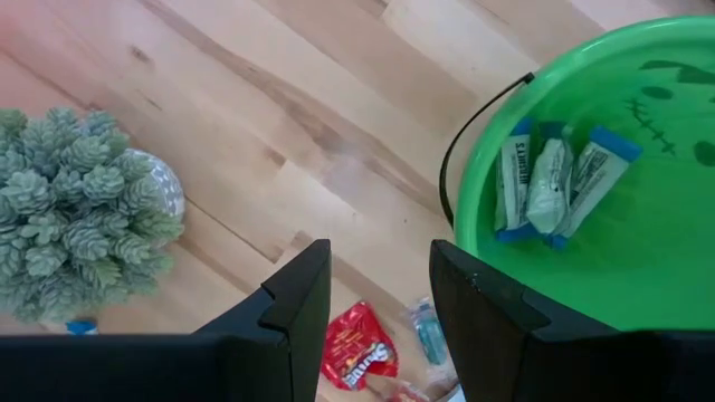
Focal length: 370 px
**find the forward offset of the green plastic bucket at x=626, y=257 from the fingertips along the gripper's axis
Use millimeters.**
Estimated 118 millimeters.

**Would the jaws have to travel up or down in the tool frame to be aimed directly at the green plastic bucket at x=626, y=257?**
You'd move down.

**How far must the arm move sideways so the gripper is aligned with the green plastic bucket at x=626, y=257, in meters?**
About 0.171 meters to the right, I think.

